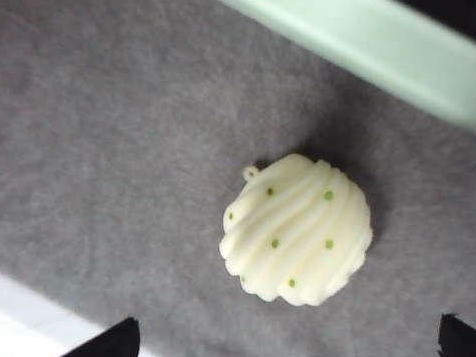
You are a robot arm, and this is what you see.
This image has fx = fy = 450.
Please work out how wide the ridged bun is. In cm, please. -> About 5.3 cm
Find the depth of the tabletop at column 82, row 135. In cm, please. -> About 18.5 cm
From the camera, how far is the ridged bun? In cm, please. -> About 15.5 cm
